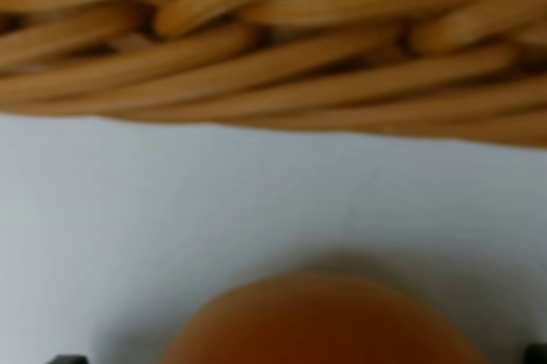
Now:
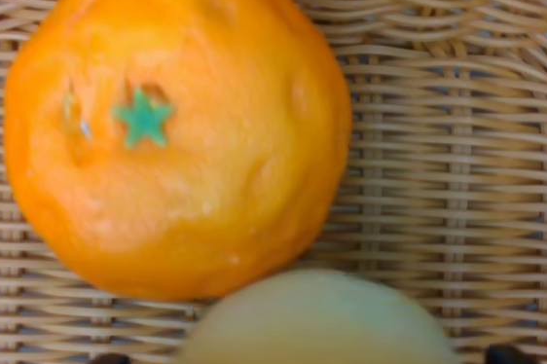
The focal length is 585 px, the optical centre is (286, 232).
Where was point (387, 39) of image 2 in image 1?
out of view
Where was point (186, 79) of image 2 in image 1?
out of view
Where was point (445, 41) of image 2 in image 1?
out of view
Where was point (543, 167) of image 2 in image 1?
out of view
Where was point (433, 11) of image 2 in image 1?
out of view
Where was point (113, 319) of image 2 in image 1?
out of view
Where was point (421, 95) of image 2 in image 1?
out of view
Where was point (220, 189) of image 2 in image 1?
out of view
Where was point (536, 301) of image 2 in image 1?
out of view
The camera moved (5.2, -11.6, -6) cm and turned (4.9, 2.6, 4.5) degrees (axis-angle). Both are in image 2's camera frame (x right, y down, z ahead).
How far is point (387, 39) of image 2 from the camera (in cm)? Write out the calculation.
Match in image 1: out of view, so can't triangulate
Estimated depth ~ 16.6 cm
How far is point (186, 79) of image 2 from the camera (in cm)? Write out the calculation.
Match in image 1: out of view, so can't triangulate
Estimated depth ~ 10.6 cm
